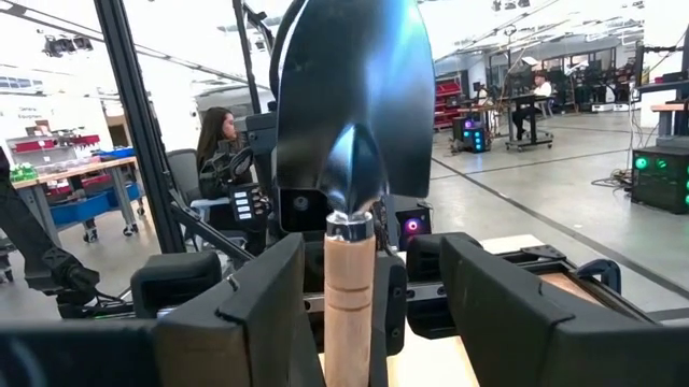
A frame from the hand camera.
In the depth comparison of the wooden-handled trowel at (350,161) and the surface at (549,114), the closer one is the wooden-handled trowel at (350,161).
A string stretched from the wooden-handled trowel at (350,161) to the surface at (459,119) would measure 609 centimeters.
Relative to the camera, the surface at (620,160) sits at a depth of 425 centimeters.
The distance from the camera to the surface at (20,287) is 324 centimeters.
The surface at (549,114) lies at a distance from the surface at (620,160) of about 147 centimeters.
